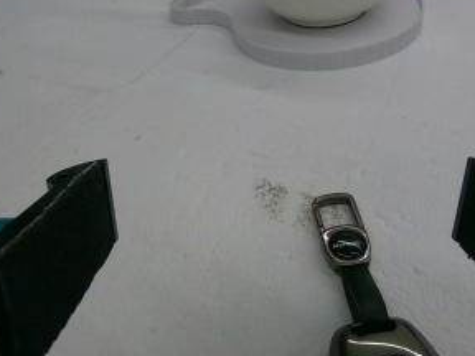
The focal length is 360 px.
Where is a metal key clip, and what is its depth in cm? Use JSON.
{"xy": [347, 239], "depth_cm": 15.8}
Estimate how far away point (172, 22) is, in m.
0.389
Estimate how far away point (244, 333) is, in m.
0.144
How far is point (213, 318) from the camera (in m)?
0.151
